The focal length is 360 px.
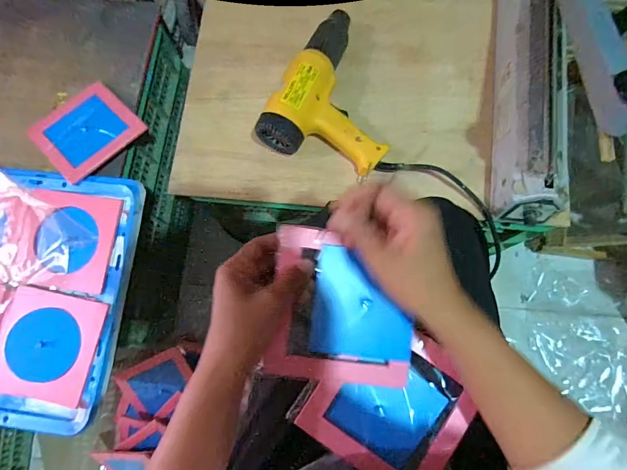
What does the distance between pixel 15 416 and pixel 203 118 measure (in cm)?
49.8

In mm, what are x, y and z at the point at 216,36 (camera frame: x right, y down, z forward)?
(-167, -344, 634)

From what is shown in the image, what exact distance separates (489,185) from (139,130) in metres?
0.552

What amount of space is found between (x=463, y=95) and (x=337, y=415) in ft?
1.667

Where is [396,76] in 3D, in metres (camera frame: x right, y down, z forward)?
(0.136, -0.261, 0.599)

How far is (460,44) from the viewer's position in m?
0.595

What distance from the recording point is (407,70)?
59.9cm

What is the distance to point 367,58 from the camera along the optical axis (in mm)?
603

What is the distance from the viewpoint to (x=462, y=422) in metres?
0.344

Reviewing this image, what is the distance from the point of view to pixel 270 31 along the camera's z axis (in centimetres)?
64.0

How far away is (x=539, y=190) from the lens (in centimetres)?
45.2

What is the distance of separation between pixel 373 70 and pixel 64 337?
24.10 inches

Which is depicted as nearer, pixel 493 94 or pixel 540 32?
pixel 540 32

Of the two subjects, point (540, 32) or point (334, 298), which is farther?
point (540, 32)

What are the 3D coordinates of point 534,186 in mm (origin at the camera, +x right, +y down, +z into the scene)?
(280, -62, 456)

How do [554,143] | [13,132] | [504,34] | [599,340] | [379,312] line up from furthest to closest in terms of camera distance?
[599,340] → [13,132] → [504,34] → [554,143] → [379,312]

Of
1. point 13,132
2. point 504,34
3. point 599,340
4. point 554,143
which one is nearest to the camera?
point 554,143

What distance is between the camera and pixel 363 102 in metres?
0.588

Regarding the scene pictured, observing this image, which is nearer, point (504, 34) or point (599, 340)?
point (504, 34)

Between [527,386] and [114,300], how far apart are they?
1.703 ft

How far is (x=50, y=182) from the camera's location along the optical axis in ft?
1.869

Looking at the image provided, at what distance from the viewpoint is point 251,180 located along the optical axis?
0.568m

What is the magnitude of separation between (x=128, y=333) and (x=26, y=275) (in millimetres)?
235
